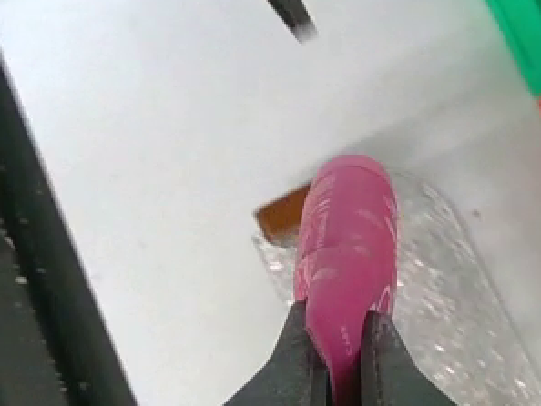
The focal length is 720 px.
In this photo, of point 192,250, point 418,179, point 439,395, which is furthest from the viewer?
point 192,250

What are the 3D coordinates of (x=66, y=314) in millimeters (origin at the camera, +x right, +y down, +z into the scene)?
(-135, 75, 493)

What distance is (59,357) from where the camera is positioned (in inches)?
19.08

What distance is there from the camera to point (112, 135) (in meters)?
0.497

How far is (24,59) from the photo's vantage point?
52.2cm

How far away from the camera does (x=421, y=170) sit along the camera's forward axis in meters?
0.442

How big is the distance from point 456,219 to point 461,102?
0.074 meters

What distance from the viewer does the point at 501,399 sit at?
408 millimetres

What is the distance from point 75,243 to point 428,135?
0.245m

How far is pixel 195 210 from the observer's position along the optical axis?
1.557 ft

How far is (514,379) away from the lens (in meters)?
0.409

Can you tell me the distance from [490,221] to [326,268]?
31.6 cm

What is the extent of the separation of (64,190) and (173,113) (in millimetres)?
91

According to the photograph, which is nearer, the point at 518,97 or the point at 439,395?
the point at 439,395

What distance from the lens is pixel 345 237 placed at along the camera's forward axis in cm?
15.0

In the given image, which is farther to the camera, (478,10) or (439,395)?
(478,10)

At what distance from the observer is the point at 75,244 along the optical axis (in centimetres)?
49.6

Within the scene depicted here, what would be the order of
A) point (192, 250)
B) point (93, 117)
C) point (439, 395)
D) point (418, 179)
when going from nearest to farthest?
point (439, 395) < point (418, 179) < point (192, 250) < point (93, 117)

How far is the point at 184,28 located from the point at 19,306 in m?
0.217

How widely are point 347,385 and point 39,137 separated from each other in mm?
448

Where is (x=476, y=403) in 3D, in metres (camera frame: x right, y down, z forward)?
(0.123, 0.120, 0.412)

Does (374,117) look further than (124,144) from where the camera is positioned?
No

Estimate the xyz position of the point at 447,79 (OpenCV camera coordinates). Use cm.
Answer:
(11.2, -7.8, 44.6)
